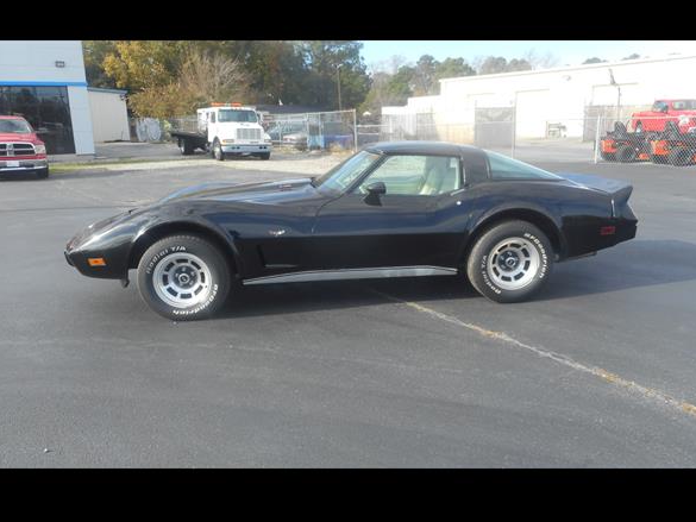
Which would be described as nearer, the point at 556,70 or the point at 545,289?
the point at 545,289

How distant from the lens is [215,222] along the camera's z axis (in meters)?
4.58

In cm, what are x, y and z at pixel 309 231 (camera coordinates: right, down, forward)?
(-31, -25, 469)

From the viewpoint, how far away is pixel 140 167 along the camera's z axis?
21041 mm

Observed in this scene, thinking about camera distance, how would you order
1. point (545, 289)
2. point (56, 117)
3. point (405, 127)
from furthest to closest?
1. point (405, 127)
2. point (56, 117)
3. point (545, 289)

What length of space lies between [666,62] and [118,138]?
124 feet

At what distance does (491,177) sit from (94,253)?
344 cm

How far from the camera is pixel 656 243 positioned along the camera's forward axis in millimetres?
7329

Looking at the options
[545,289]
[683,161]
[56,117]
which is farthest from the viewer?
[56,117]

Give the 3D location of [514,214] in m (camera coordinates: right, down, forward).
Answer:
(1.48, -0.41, 4.99)

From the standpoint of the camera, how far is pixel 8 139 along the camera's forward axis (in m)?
15.9

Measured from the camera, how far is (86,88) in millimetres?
24616

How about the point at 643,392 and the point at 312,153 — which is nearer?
the point at 643,392

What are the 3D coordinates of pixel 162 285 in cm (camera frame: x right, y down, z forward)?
(-152, 20, 466)

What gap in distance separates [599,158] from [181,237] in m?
18.2

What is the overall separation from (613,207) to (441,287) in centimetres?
173

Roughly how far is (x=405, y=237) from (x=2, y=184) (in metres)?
14.3

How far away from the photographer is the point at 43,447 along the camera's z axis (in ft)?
9.64

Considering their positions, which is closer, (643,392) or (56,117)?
(643,392)

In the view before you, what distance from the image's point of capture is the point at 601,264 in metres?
6.32

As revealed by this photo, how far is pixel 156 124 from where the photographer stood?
42.2 meters

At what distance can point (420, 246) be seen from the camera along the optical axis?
488 cm

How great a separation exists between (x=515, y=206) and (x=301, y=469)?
3133 mm
